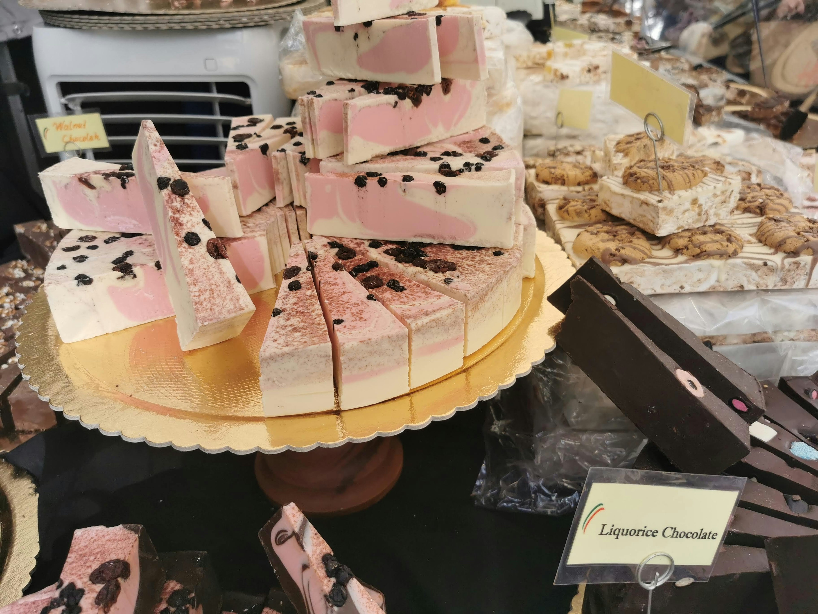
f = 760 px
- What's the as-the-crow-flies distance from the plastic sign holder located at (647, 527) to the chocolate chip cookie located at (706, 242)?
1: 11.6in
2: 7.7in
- 1
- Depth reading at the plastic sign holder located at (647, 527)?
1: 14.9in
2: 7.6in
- 1
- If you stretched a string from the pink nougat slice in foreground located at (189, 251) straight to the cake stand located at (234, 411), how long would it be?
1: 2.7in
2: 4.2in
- 2
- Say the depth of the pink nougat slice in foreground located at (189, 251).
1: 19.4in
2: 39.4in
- 1
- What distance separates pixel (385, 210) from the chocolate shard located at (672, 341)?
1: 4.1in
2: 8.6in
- 2
